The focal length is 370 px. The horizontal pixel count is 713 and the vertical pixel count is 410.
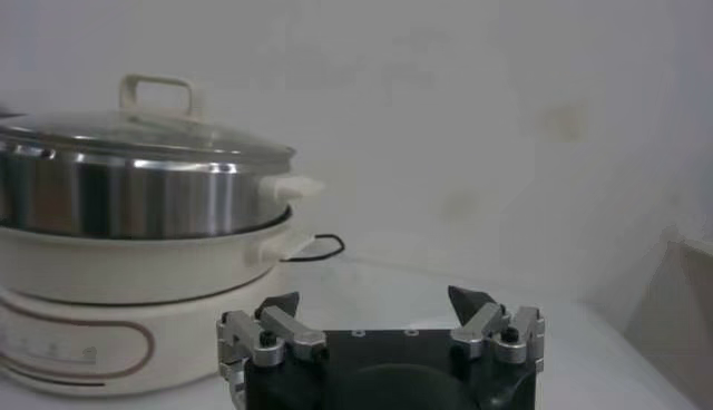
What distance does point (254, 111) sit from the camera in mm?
738

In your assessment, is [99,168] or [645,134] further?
[645,134]

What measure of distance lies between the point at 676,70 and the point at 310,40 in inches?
25.10

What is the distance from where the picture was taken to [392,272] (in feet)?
2.293

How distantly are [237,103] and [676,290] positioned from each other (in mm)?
907

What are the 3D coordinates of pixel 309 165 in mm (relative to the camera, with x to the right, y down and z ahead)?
(-100, -92, 731)

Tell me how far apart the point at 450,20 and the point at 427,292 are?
0.476m

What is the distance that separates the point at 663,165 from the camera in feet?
2.084

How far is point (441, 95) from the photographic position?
2.188 ft

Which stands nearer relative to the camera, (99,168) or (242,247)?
(99,168)

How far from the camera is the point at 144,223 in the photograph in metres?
0.279

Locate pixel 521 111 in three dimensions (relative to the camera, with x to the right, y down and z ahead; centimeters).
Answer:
(29.0, -17.8, 65.1)

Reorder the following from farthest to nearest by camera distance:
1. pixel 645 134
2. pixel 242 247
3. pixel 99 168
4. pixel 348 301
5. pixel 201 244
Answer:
pixel 645 134
pixel 348 301
pixel 242 247
pixel 201 244
pixel 99 168

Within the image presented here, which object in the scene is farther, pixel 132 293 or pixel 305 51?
pixel 305 51

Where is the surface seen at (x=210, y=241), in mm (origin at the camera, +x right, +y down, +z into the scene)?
(-126, 25, 310)

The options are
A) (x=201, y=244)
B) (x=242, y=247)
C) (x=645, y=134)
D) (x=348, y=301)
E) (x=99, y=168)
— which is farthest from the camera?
(x=645, y=134)

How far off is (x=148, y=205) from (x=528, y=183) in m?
0.615

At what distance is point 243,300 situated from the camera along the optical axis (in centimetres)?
35.6

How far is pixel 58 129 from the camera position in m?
0.264

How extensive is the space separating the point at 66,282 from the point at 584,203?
0.745 m

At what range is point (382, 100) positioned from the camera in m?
0.688

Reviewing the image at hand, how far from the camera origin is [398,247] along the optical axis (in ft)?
2.387

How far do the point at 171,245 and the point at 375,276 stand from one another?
1.395 ft
